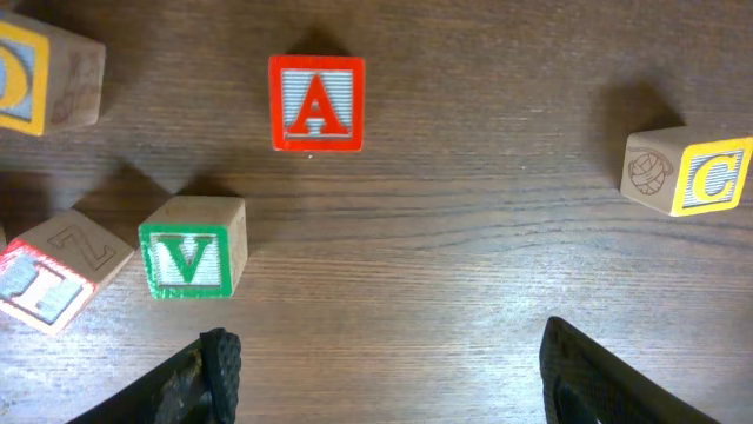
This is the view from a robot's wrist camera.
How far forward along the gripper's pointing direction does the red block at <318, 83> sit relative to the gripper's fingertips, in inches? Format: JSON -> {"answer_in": 2.2}
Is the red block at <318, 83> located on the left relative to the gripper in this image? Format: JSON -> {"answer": true}
